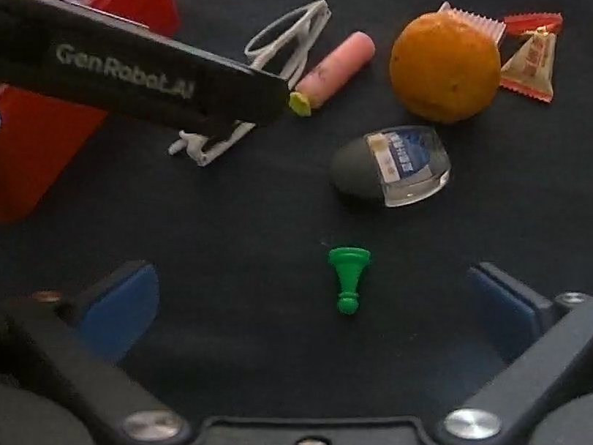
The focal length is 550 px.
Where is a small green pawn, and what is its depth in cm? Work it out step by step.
Pixel: (346, 277)
Edge pixels: (349, 247), (349, 315)
Apparent size = 315 - 247 = 68 px
True size ≈ 2.7 cm
Distance from the camera = focal length · true size / apparent size = 550 · 2.7 / 68 = 21.8 cm
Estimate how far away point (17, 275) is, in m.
0.23
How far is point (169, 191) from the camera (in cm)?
25.9
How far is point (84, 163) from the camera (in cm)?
27.9
